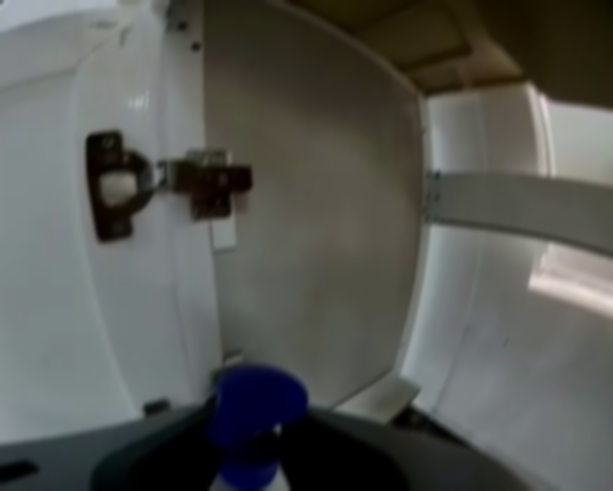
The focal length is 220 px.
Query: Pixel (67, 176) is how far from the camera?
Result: 7.5 cm
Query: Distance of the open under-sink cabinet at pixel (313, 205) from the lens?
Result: 21.8 cm
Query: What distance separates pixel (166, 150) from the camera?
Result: 12.2 cm
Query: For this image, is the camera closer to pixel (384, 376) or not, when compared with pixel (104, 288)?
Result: No
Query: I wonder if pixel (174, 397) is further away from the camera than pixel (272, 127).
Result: No
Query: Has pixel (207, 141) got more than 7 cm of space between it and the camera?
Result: Yes
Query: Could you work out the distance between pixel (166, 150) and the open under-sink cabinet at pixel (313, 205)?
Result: 13.7 cm
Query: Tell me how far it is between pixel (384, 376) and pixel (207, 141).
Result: 45.9 cm
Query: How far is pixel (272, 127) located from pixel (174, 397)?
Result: 23.3 cm
